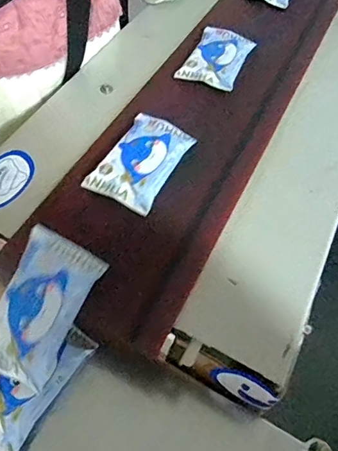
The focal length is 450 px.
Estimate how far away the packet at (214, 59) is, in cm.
70.0
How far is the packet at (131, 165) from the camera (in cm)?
55.7
